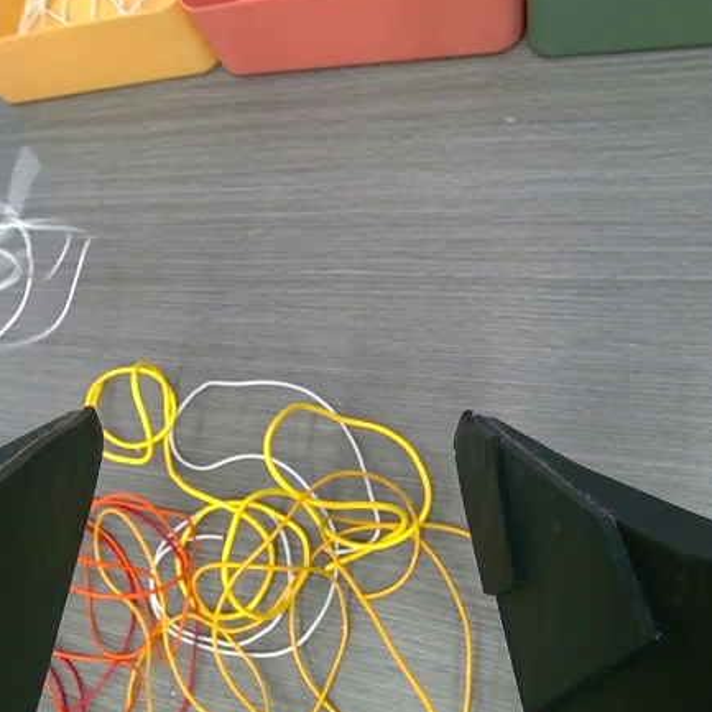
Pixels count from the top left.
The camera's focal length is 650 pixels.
Prompt: Would turning the camera to the left make the yellow bin @ (110, 51) drift toward the edge of the frame?
Response: no

Prompt: If this image were split down the middle into two tiles, which tile would lack the yellow bin @ (110, 51), left or right?
Response: right

